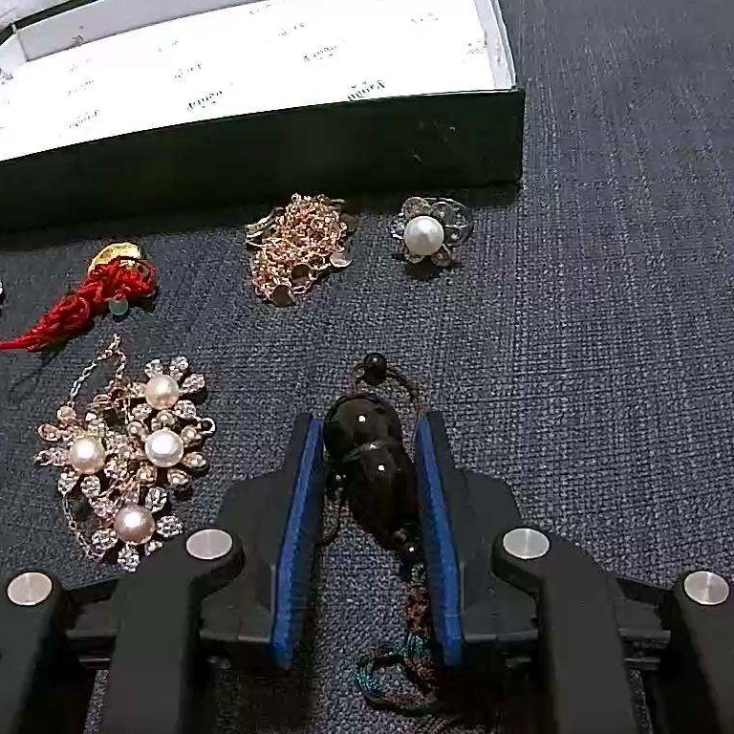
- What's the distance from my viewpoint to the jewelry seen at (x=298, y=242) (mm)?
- Approximately 172 mm.
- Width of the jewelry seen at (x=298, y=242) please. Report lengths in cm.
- Approximately 3.4 cm.
